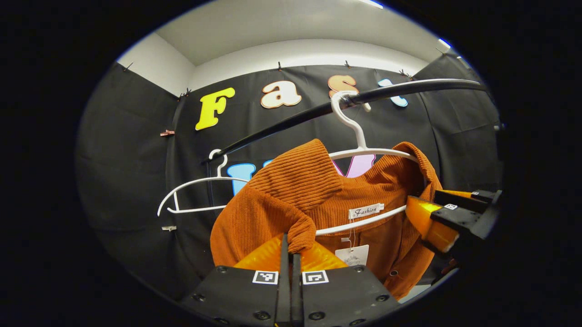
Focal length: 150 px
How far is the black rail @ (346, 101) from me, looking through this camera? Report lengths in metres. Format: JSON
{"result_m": 0.167}
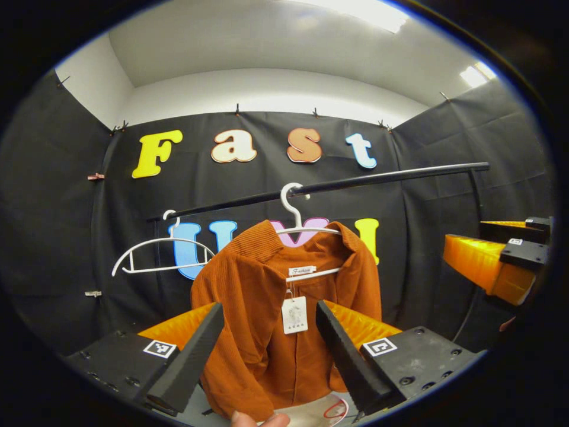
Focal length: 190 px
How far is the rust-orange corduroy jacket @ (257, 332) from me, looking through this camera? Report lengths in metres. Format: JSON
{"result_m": 0.284}
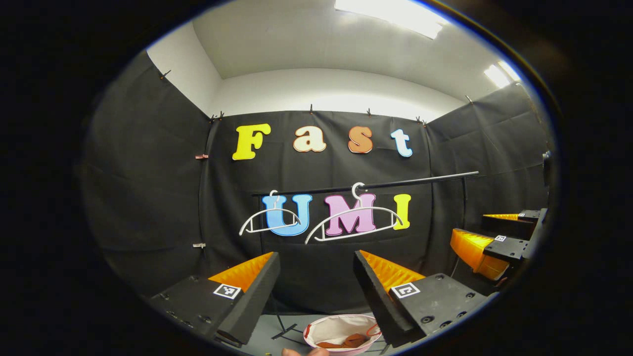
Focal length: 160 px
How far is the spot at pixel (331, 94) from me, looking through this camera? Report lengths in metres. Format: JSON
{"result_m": 1.583}
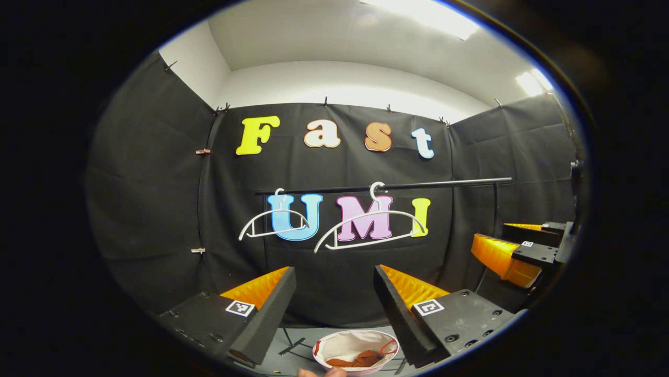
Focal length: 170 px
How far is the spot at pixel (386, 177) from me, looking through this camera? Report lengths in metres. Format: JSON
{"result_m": 1.075}
